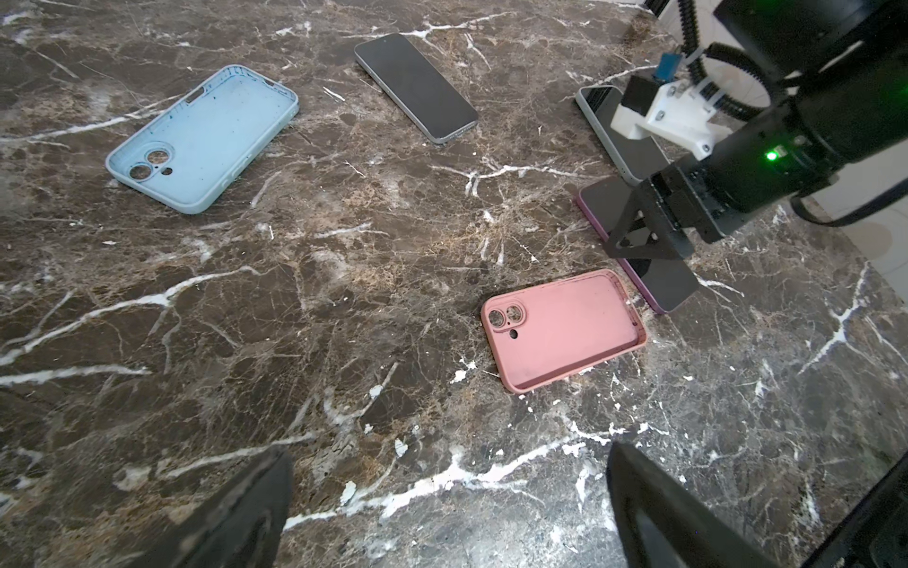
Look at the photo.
Longest visible extent of the dark phone at pixel x=389, y=57? Tell me briefly.
0.150 m end to end.
what's the real distance the pink phone case at pixel x=565, y=324 to the purple phone at pixel x=667, y=282
Tell me briefly.
Close to 0.135 m.
Could you work out the distance between the blue case at pixel x=181, y=160 and the dark phone at pixel x=389, y=57? Tell me briefly.
About 0.232 m, straight-line.
In terms of depth, which comes first from the camera: the purple phone at pixel x=667, y=282 or the blue case at pixel x=181, y=160? Answer in a sentence.
The closer one is the blue case.
